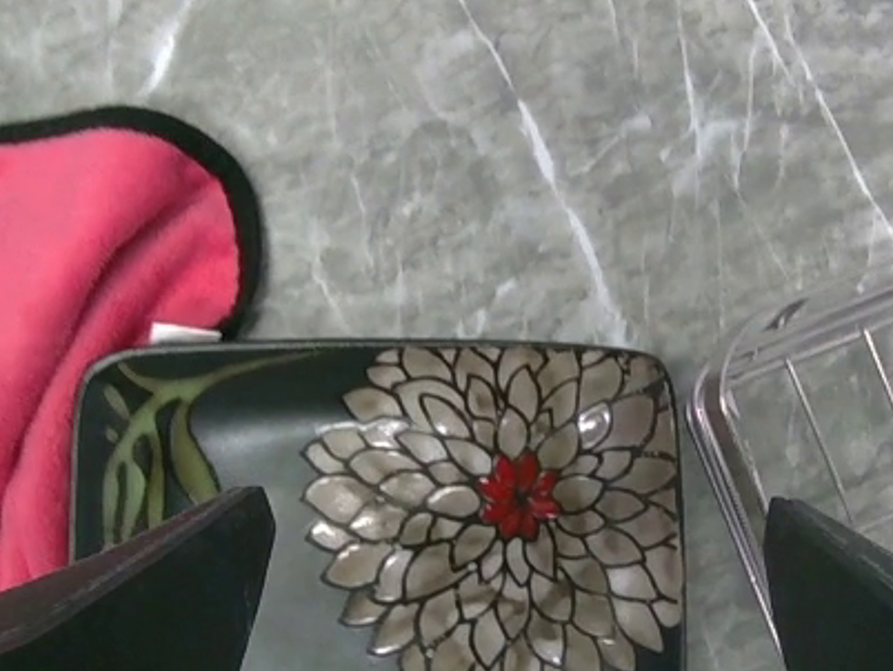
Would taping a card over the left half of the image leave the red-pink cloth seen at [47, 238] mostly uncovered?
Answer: no
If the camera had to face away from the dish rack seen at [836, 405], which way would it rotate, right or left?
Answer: left
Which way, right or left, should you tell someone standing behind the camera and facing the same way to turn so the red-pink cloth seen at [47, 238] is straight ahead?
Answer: left
